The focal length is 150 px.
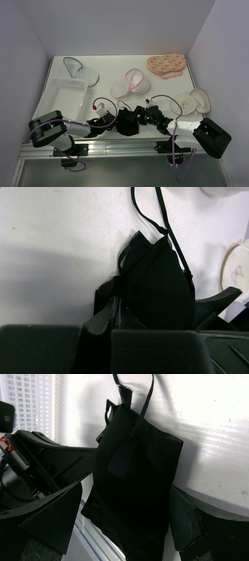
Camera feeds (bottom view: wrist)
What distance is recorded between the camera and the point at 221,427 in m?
0.109

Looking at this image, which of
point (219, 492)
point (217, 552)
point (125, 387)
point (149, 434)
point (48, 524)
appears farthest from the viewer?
point (125, 387)

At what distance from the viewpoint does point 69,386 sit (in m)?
0.305

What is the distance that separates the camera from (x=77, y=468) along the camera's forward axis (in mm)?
209

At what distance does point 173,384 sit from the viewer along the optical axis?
0.133 meters

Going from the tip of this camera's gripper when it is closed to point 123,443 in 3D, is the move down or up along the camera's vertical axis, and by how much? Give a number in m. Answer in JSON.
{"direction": "up", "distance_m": 0.041}

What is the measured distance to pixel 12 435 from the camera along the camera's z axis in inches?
7.73

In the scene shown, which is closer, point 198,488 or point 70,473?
point 198,488

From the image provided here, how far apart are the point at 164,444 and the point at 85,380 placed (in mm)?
200

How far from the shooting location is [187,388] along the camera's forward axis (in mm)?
124

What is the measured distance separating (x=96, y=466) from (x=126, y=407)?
0.069 m

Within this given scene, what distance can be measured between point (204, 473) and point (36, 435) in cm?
22.3

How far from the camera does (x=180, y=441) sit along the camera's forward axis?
0.430 feet

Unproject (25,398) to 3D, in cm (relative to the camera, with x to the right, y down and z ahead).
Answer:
(-22.2, -14.7, 32.6)

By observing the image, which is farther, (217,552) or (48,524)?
(48,524)

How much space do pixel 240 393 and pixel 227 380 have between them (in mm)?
13

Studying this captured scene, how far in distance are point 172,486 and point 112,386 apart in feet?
0.498

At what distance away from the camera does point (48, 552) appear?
0.293 feet

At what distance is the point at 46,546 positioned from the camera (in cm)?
8.8

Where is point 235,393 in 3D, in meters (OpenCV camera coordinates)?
(0.071, -0.049, 0.100)

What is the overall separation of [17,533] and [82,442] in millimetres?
240

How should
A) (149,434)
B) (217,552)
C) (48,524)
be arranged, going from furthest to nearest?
(149,434) → (48,524) → (217,552)

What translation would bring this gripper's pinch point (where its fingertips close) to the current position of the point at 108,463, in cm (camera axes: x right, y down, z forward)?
(-1.4, -2.1, 0.3)

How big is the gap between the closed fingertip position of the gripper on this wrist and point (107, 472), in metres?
0.020

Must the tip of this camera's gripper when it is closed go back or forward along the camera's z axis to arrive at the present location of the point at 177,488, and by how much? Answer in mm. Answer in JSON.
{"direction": "back", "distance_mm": 27}

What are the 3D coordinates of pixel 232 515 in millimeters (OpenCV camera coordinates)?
(50, 23, 72)

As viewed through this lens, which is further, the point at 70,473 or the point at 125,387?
the point at 70,473
